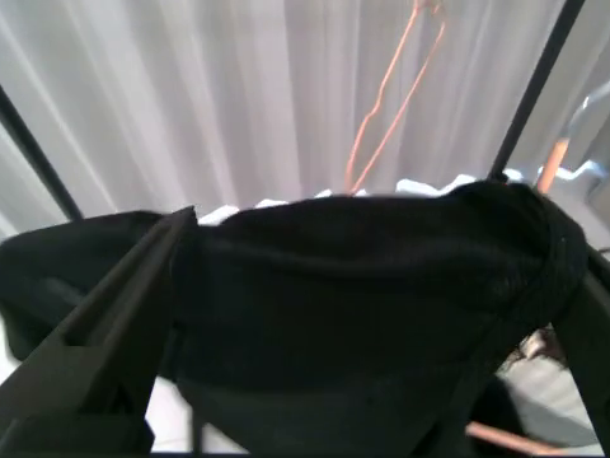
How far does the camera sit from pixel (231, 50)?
1.11 m
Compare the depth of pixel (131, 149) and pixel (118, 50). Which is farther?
Pixel (131, 149)
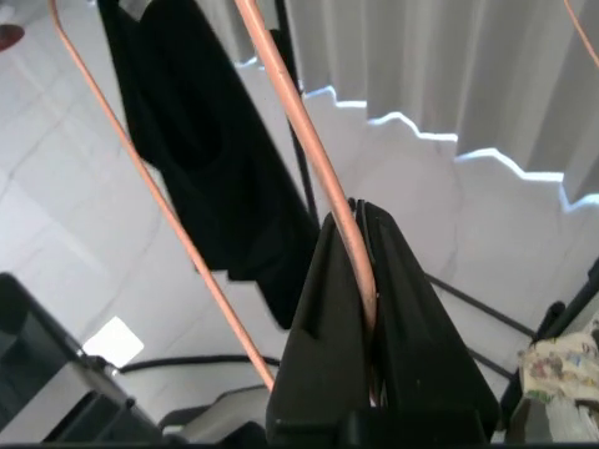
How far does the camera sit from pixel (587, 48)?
1.01 m
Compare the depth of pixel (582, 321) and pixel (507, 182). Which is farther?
Pixel (507, 182)
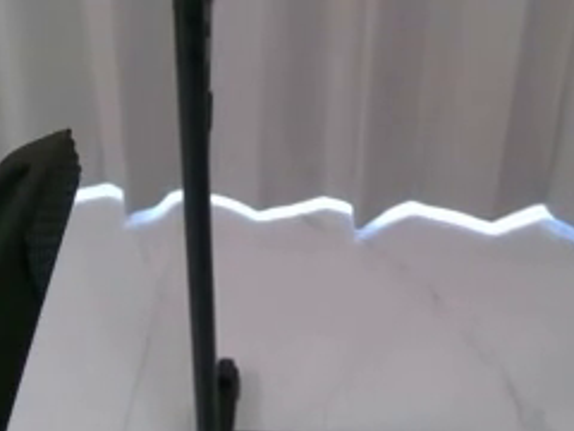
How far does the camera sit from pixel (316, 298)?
1.21 m
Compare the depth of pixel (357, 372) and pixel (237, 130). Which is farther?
Pixel (237, 130)
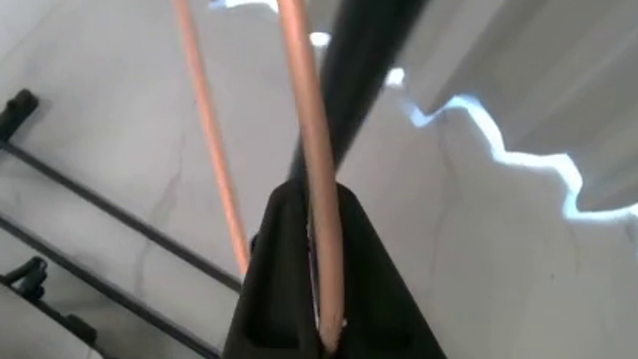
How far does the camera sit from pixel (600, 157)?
1.07 m
